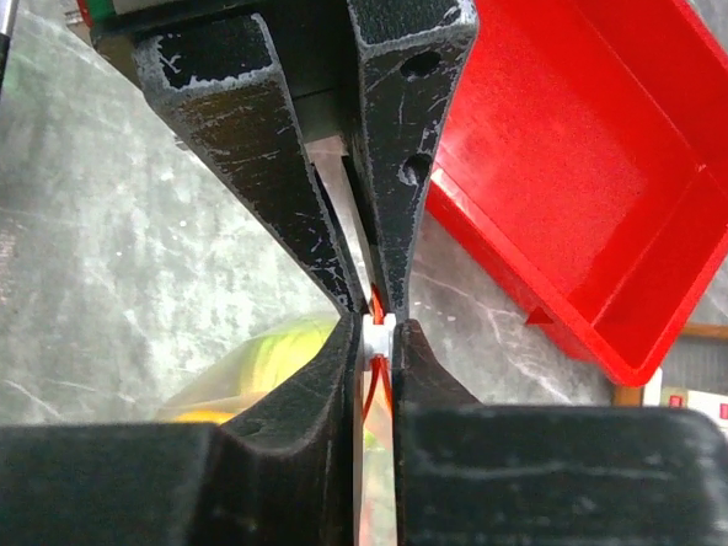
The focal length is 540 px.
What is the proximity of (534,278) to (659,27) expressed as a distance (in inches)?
10.80

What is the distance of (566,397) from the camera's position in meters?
0.442

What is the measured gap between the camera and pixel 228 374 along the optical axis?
357 millimetres

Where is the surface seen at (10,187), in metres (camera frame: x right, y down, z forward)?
(-0.221, -0.054, 0.349)

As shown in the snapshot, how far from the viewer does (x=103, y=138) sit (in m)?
0.366

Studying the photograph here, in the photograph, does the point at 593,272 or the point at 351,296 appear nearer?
the point at 351,296

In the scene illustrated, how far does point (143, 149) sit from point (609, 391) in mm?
420

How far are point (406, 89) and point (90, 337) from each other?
1.056 feet

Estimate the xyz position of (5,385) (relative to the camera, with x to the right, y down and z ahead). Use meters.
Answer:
(-0.216, 0.068, 0.338)

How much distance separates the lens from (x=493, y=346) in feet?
1.405

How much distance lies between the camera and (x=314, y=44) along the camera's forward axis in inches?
3.94

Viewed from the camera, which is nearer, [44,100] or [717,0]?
[44,100]

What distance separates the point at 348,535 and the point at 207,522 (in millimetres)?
43

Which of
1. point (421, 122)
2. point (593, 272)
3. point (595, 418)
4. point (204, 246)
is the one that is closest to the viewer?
point (595, 418)

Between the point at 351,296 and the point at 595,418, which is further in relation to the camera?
the point at 351,296

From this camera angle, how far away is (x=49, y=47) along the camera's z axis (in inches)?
14.30

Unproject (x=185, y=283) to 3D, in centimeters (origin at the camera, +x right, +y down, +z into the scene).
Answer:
(-12.0, 0.7, 37.1)

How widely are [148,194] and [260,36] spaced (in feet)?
1.030

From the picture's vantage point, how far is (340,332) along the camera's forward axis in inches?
5.20

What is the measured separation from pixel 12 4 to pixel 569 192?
43.6 cm

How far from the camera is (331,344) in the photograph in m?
0.124

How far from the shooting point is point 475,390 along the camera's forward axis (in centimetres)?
42.1

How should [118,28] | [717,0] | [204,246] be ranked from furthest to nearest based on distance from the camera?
[717,0] → [204,246] → [118,28]
